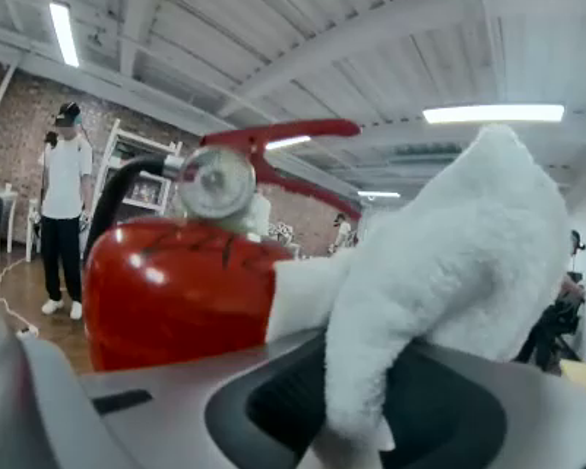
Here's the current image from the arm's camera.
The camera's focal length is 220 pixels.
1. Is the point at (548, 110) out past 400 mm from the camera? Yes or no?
Yes
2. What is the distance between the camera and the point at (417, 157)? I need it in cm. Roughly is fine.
Roughly 334 cm
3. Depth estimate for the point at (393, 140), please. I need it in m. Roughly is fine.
Roughly 2.83 m
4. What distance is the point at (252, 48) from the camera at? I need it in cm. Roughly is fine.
Roughly 218 cm
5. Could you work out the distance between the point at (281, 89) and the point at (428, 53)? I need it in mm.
Roughly 2058 mm
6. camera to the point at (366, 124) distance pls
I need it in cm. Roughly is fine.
Roughly 315 cm
